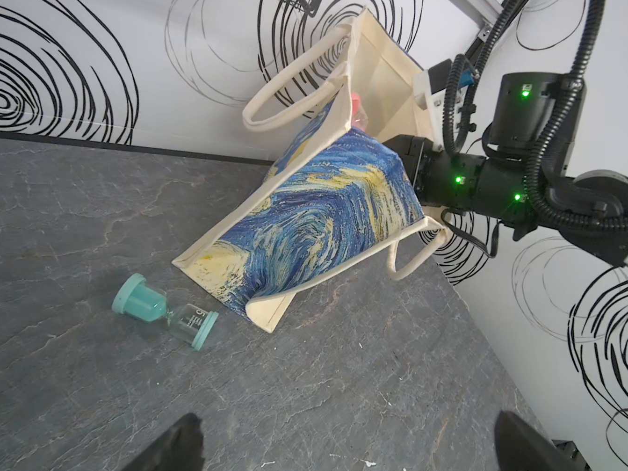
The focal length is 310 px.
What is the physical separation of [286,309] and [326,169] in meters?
0.241

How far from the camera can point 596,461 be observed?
0.543 meters

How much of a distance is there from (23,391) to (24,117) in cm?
35.4

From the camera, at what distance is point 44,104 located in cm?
47.6

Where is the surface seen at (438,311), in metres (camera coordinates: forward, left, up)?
(0.637, -0.267, -0.151)

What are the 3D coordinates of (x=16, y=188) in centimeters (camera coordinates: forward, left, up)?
(41.2, 34.6, 5.1)

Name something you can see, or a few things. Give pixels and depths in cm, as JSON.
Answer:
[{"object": "teal hourglass", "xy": [166, 311], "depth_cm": 39.2}, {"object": "canvas bag", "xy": [328, 219], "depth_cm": 35.3}]

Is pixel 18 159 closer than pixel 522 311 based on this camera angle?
Yes

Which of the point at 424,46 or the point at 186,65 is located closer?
the point at 186,65

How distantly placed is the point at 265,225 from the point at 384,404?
0.301 metres

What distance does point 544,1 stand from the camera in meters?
0.585

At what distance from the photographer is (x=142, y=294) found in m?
0.365

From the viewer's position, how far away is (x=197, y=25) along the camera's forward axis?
47.7cm

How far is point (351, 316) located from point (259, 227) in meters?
0.237

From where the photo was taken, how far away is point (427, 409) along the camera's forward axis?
474 mm

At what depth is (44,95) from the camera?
0.469 m

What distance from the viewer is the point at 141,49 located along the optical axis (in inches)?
18.63

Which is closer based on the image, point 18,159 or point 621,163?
point 18,159
